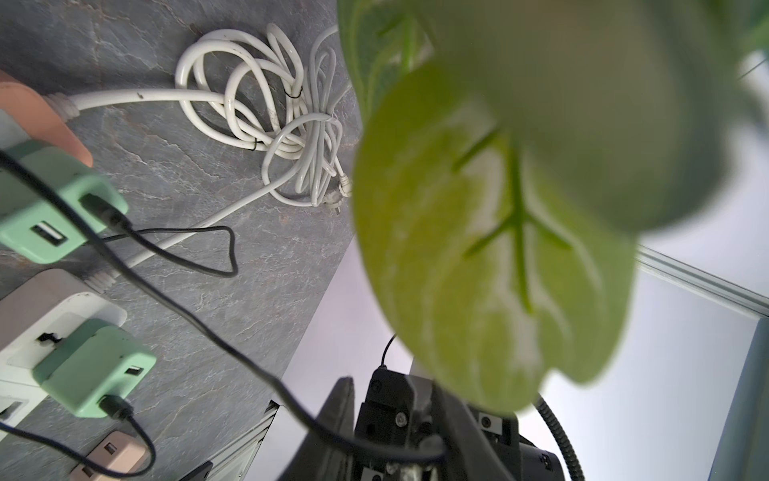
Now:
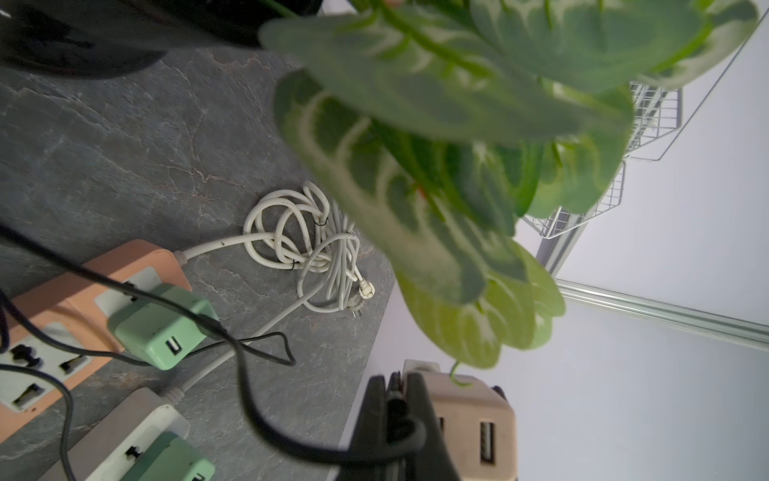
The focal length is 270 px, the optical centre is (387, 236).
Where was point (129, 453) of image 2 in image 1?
[43, 339]
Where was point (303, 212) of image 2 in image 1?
[266, 72]
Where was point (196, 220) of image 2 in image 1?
[89, 49]
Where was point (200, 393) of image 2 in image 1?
[142, 277]
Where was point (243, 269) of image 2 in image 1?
[183, 139]
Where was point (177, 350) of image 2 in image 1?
[59, 239]
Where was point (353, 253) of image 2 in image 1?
[334, 142]
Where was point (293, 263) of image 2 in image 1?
[255, 143]
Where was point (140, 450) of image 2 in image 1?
[60, 336]
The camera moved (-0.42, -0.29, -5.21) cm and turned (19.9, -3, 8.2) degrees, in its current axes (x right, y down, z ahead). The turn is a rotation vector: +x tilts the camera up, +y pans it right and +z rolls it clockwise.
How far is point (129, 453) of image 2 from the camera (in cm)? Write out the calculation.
Same point in image 1: (43, 339)
Lens distortion: small, but non-square pixels can throw off triangulation
Estimated depth ≈ 19.4 cm
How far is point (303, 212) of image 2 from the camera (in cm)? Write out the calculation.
Same point in image 1: (266, 72)
Lens distortion: small, but non-square pixels can throw off triangulation
Estimated depth ≈ 35.3 cm
